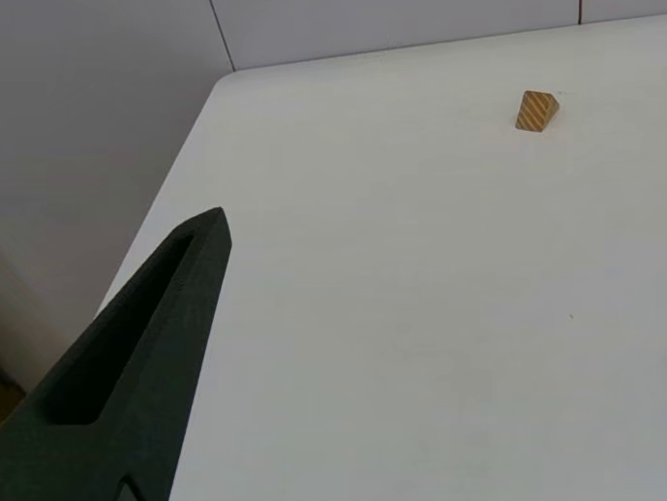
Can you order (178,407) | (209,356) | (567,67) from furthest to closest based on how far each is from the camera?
(567,67)
(209,356)
(178,407)

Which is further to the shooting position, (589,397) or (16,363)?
(16,363)

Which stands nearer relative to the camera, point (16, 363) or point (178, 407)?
point (178, 407)

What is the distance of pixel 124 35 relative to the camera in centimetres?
74.8

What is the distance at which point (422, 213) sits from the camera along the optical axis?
47.0 centimetres

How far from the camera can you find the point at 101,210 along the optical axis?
0.928 metres

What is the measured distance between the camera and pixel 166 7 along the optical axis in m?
0.721

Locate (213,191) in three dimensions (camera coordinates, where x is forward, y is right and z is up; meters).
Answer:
(0.556, -0.100, 0.051)

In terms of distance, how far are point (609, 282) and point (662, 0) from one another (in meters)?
0.439

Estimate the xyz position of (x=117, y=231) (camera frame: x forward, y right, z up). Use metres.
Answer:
(0.951, -0.304, 0.028)

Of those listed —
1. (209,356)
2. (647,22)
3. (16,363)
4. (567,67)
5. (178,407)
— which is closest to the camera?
(178,407)

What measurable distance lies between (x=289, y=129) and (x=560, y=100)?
0.846ft

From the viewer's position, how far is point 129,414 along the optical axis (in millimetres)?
80

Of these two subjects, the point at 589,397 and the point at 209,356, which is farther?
the point at 209,356

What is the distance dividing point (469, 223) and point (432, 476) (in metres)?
0.201

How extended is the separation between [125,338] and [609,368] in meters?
0.301

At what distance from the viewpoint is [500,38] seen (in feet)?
2.235

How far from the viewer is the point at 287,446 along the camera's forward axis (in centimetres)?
34.5

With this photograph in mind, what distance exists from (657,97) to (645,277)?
0.778ft

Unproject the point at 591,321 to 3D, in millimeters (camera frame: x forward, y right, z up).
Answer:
(357, 155, -43)

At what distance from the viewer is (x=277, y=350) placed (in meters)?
0.399

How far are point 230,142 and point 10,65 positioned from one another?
346 mm

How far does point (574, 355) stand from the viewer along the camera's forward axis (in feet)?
1.120
